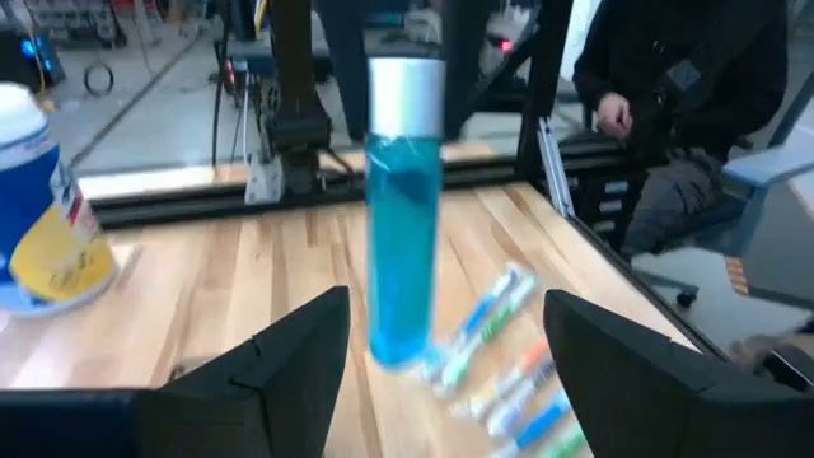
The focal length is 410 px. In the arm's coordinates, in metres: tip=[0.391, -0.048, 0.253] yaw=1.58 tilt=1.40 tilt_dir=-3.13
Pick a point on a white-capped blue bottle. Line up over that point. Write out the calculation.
White-capped blue bottle: pixel (405, 167)
Where the gripper would land: below the image
Offset right in the image ≈ -0.012 m
Offset up in the image ≈ 0.025 m
Image right, in the arm's axes = (cos(yaw), sin(yaw)) = (cos(1.58), sin(1.58)) = (-0.009, 1.000)
Image up, in the arm's axes = (-sin(yaw), cos(yaw)) = (-1.000, -0.009)
Move = offset right × image right + offset up × image up = -0.012 × (-0.009, 1.000) + 0.025 × (-1.000, -0.009) = (-0.025, -0.012) m
Goal = tip + move = (0.391, -0.048) + (-0.025, -0.012) = (0.366, -0.060) m
Distance to move = √((-0.025)² + (-0.012)²) = 0.028 m
Already lined up (within 0.02 m)? 0.028 ≥ 0.02, so no
